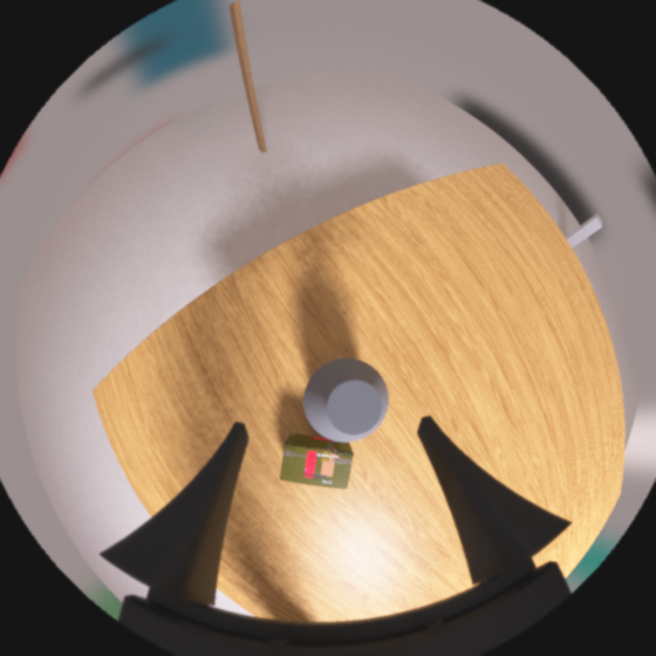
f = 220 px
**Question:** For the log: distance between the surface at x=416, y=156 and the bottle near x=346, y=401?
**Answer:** 2.342 m

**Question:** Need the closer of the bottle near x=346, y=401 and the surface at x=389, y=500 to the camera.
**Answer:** The bottle near x=346, y=401

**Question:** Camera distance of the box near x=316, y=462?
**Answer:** 0.182 m

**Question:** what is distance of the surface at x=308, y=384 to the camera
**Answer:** 0.152 m

